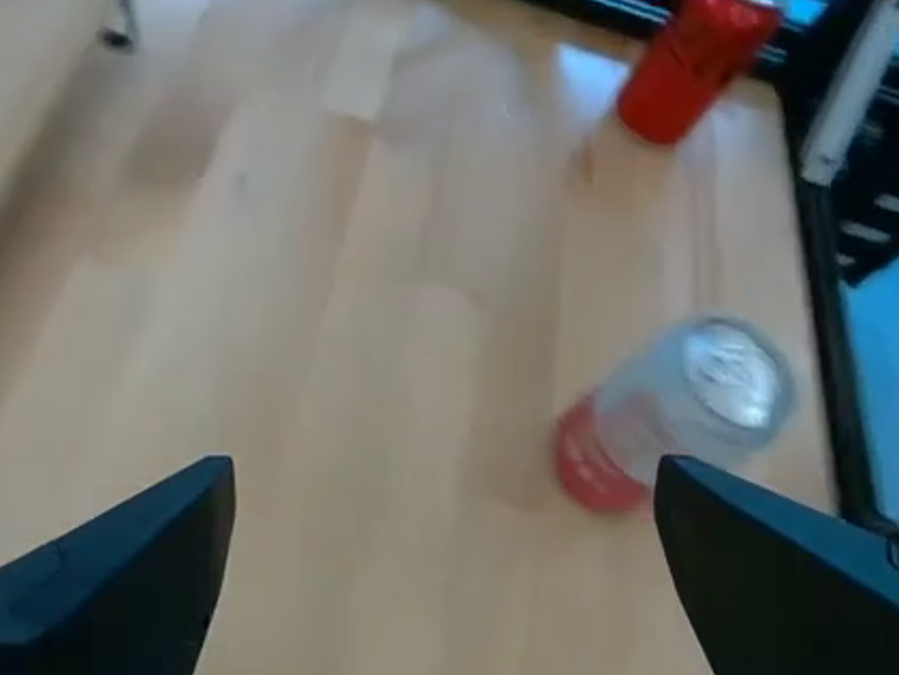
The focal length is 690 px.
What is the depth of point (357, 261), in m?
0.422
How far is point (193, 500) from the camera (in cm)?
8.8
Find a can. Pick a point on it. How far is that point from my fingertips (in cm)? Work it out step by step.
Where the fingertips would meet: pixel (437, 485), depth: about 11.0 cm
Can: pixel (697, 398), depth: about 28.1 cm
Forward = object depth - fingertip depth = 28.1 - 11.0 = 17.1 cm
Right of the fingertips: about 12.2 cm
Down from the fingertips: about -0.5 cm
Total distance = sqrt(forward^2 + right^2 + down^2) = sqrt(17.1^2 + 12.2^2 + (-0.5)^2) = 21.0 cm
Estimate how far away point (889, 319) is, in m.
1.715
